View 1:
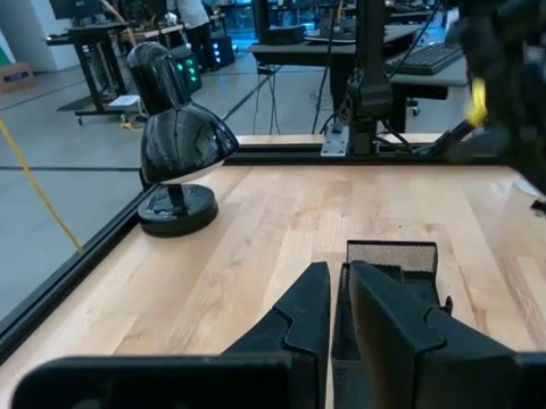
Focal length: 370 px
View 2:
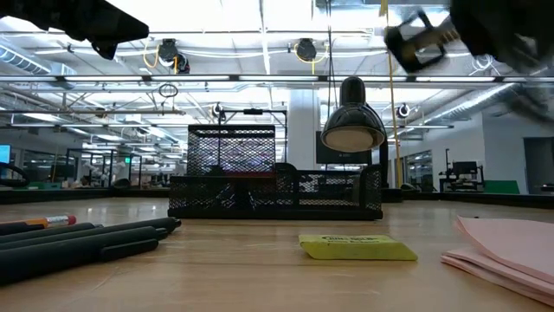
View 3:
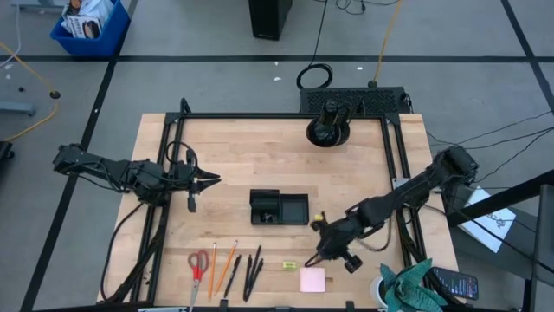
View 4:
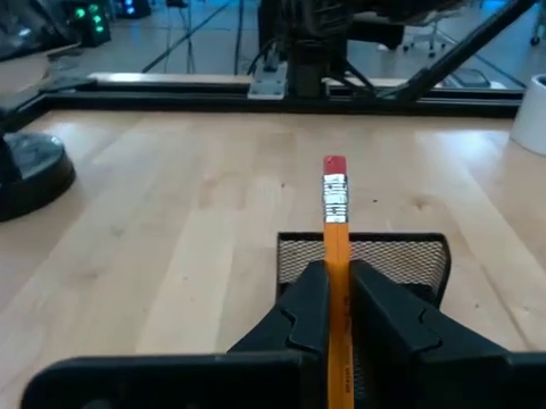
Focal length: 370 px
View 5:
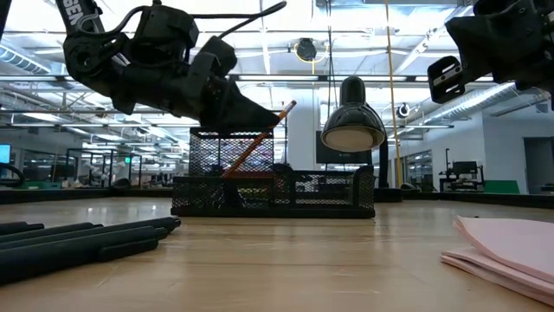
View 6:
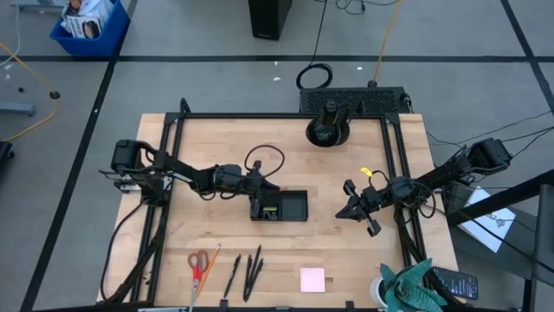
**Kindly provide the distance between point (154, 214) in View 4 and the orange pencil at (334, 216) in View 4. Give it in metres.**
0.26

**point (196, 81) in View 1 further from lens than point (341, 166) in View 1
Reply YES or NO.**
YES

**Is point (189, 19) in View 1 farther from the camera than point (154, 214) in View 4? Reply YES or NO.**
YES

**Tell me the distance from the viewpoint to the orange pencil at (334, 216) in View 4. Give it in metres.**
0.10

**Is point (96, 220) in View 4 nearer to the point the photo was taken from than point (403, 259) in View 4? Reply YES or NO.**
NO

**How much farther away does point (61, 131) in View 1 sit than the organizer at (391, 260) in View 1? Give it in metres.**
3.86

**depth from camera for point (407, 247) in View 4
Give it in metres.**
0.22

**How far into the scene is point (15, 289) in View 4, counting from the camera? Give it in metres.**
0.26

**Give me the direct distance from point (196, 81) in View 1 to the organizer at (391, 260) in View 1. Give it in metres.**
5.19

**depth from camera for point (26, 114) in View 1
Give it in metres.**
5.10

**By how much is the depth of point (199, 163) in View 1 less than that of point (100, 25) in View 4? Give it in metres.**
4.11

